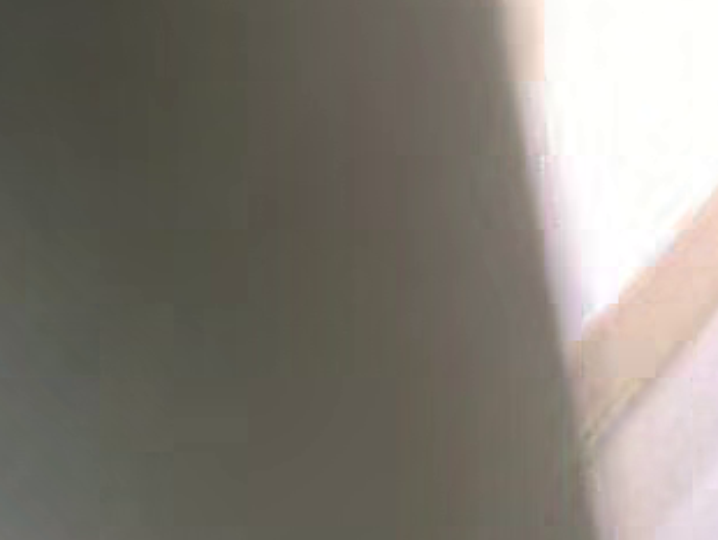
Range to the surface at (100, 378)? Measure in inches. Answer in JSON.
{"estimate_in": 2.2}

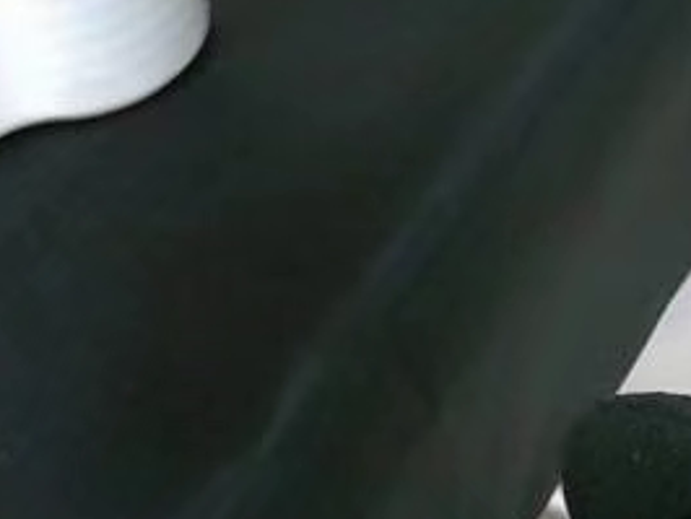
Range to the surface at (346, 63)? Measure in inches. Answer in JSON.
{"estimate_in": 9.8}

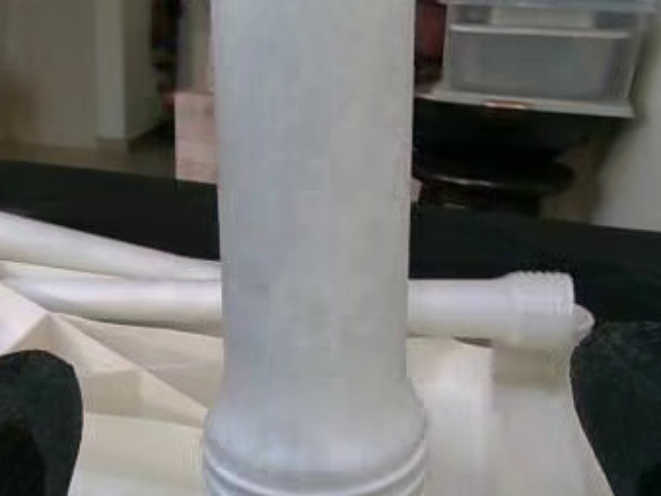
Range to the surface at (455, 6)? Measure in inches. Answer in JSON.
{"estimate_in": 39.8}

